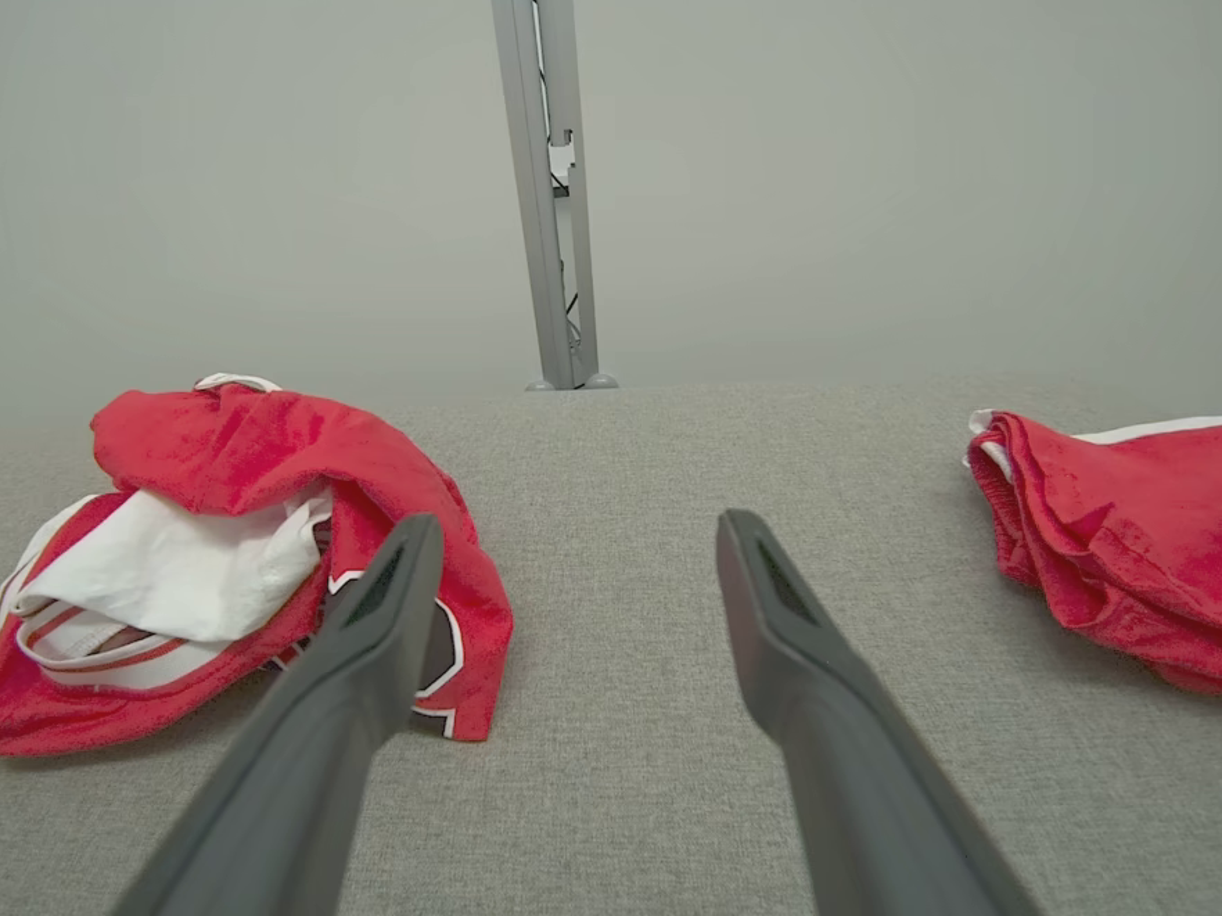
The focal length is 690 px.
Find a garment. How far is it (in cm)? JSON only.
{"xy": [229, 446], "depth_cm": 25.0}
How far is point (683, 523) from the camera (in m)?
0.33
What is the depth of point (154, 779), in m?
0.24
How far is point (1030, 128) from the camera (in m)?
0.62
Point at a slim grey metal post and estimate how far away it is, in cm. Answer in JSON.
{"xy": [511, 13], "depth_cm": 60.7}
